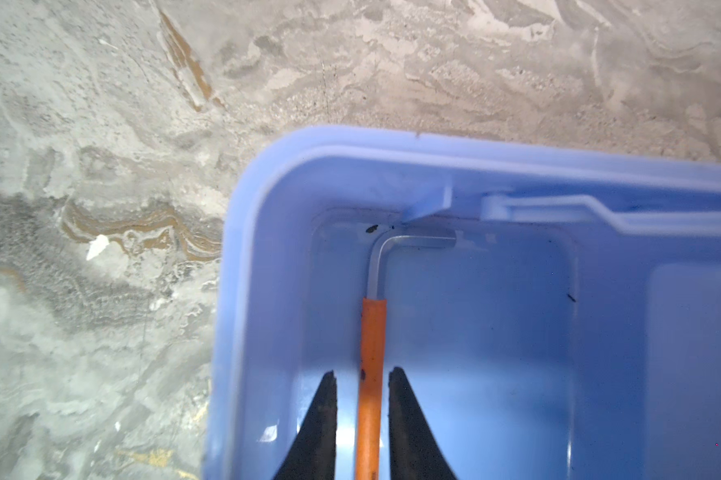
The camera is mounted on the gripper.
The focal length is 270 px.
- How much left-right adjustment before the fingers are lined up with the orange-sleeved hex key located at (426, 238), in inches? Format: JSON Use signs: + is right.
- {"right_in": 1.4}
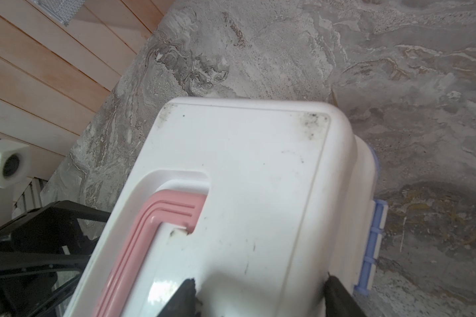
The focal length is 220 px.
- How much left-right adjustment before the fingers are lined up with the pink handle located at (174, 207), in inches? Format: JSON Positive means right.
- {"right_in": -1.7}
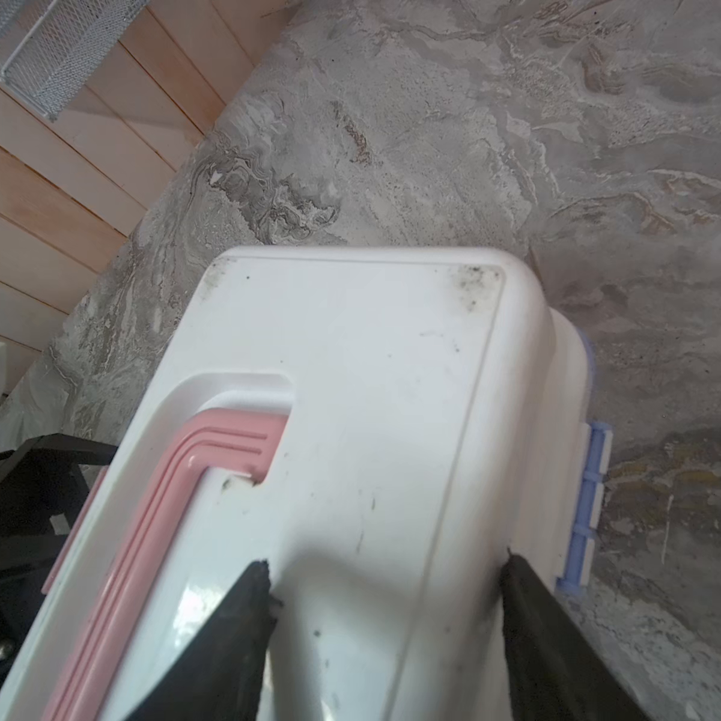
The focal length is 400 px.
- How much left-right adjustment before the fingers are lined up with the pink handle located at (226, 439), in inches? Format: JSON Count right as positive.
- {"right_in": -1.8}
